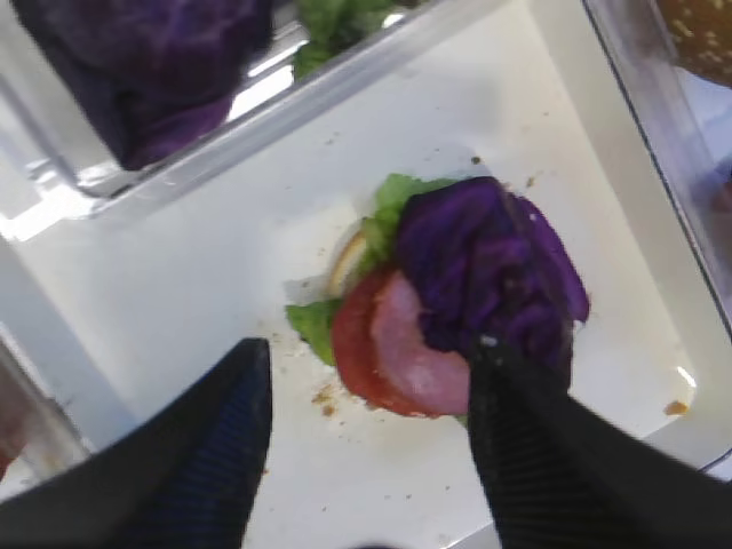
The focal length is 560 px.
The spot at pixel <491, 522> is more remote from the camera than the spot at pixel <455, 57> by 3.9cm.
The range offset of the spot at pixel <622, 273> beyond the spot at pixel <376, 327> is 5.5cm.
The estimated depth of the spot at pixel <182, 387> from the camera is 24.1cm.
